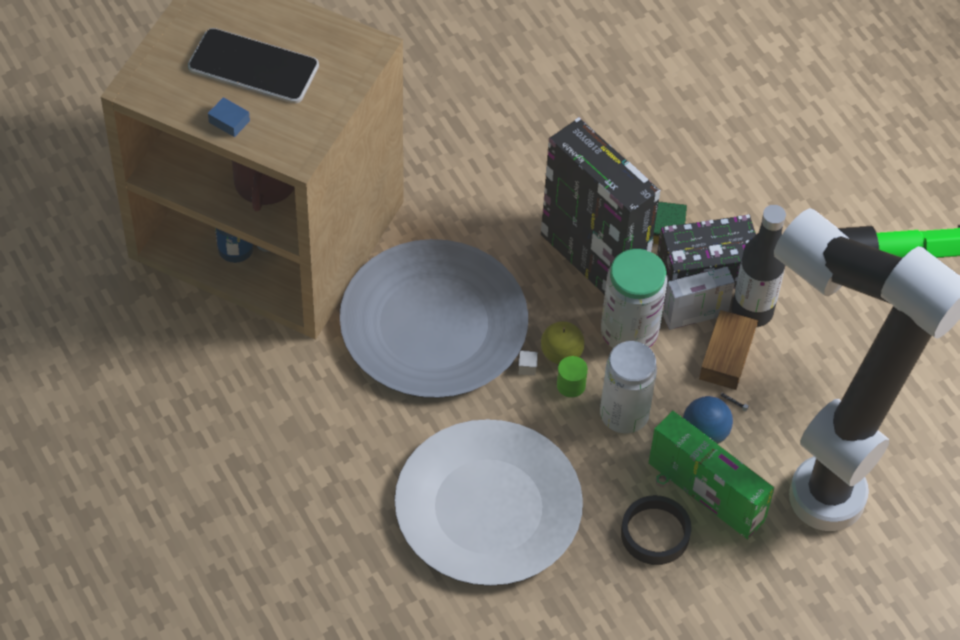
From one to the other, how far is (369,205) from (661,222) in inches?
16.72

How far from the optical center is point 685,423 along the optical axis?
10.127ft

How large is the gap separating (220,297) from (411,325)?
27.2cm

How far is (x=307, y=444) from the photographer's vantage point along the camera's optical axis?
3.162m

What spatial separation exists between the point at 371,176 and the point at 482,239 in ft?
0.773

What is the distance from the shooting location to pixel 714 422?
3.126 m

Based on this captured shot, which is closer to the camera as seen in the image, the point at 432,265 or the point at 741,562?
the point at 741,562

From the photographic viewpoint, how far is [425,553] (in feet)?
10.029

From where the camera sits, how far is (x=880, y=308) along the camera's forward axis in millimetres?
3307

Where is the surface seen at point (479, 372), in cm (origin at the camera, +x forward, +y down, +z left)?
(321.5, 7.2, 0.1)

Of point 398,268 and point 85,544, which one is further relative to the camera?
point 398,268

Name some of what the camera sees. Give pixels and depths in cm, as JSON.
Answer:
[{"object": "bottle", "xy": [761, 270], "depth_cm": 316.8}, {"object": "plate", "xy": [488, 502], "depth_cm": 311.7}]

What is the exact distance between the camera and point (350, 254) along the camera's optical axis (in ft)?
10.649

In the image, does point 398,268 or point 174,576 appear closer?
point 174,576

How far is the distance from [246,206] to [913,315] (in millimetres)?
903

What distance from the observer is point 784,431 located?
3193mm

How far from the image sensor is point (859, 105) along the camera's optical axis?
11.501 ft

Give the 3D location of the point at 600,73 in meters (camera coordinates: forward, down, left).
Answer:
(3.526, -0.370, -0.181)
